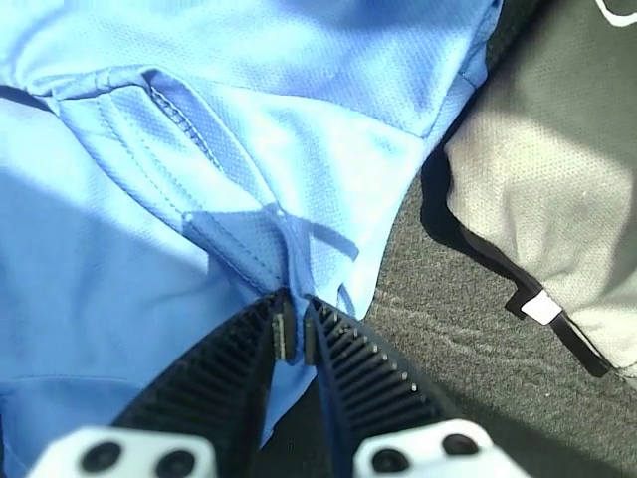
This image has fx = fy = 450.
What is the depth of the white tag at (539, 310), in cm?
20.8
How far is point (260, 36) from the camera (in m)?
0.155
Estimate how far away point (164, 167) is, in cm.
15.8
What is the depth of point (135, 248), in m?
0.179
